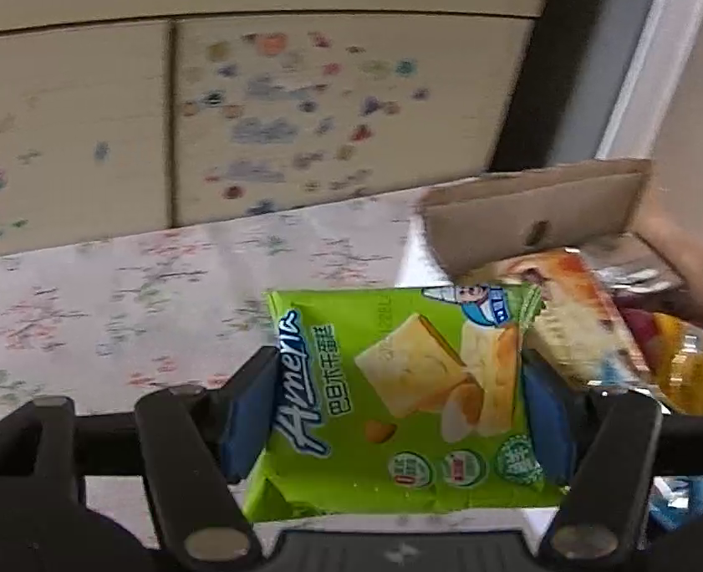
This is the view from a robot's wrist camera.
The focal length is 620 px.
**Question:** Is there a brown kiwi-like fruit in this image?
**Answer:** Nope.

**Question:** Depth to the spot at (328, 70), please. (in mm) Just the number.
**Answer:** 382

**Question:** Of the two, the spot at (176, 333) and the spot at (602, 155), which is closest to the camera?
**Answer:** spot at (176, 333)

